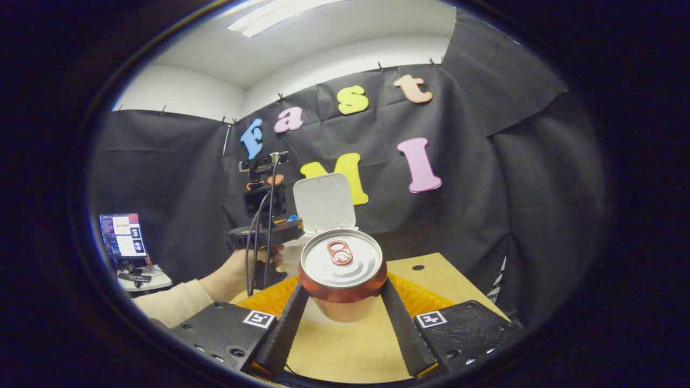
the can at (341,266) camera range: 10.4 centimeters
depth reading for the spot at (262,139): 105.9 centimeters
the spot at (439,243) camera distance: 75.5 centimeters
